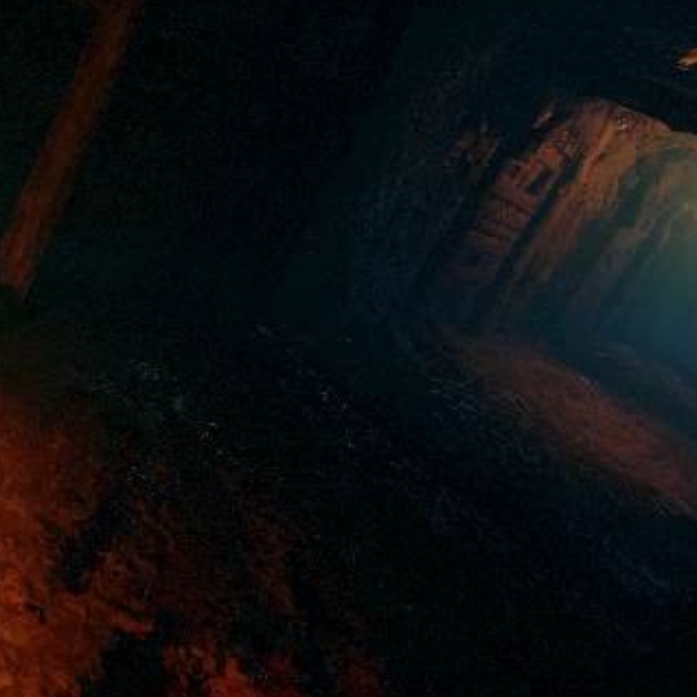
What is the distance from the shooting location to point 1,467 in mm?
3307

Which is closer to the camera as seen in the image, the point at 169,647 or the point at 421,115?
the point at 169,647

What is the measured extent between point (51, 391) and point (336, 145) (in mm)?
3371

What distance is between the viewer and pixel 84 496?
3.46 m

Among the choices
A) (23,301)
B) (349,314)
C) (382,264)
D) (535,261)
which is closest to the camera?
(23,301)

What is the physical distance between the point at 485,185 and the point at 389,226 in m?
1.30

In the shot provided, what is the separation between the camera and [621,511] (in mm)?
7716

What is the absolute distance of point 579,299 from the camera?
1799 cm

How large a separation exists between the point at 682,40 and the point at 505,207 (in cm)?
319

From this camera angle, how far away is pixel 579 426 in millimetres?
10651

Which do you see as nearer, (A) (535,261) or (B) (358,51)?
(B) (358,51)

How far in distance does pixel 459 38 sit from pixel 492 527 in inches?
191

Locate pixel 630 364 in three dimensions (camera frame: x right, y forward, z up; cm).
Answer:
(632, 1802, -21)

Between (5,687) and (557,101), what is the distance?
8715 mm

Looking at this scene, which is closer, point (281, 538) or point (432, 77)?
point (281, 538)

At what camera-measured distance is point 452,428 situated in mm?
7473

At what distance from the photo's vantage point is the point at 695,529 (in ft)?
26.0

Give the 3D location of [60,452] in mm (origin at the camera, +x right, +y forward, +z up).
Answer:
(-1528, 3604, -549)

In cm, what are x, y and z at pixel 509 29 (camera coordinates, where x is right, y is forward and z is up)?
(181, 807, 367)

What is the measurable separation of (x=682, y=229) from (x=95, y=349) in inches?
626

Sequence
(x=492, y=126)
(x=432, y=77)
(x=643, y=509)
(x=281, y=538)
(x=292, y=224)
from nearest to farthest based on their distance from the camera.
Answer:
(x=281, y=538), (x=292, y=224), (x=432, y=77), (x=643, y=509), (x=492, y=126)

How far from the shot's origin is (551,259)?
12.5m

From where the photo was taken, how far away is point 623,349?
19851 millimetres
